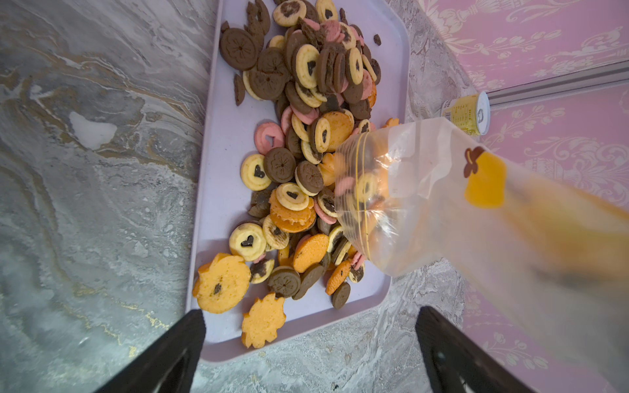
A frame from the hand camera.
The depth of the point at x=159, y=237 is 15.8 cm.
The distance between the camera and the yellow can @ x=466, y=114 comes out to 40.5 cm.
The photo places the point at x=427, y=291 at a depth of 43.1 cm.
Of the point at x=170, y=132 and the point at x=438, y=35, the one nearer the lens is the point at x=170, y=132.
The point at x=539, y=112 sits 56.7 cm from the camera.
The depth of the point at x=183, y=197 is 16.6 cm.
